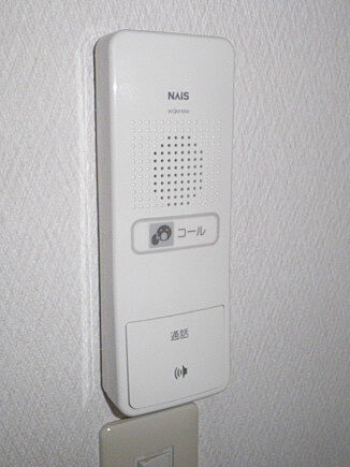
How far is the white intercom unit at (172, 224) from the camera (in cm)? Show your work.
Edges: (162, 31), (162, 408)
Physical size ≈ 21.9 cm
Size in the image = 408 − 31 = 377 px
Focal length ≈ 520 px
Depth = focal length × physical size ÷ size in the image = 520 × 21.9 ÷ 377 = 30.2 cm
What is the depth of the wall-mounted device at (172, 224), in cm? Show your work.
Edges: (162, 31), (162, 408)
Physical size ≈ 21.9 cm
Size in the image = 408 − 31 = 377 px
Depth = focal length × physical size ÷ size in the image = 520 × 21.9 ÷ 377 = 30.2 cm
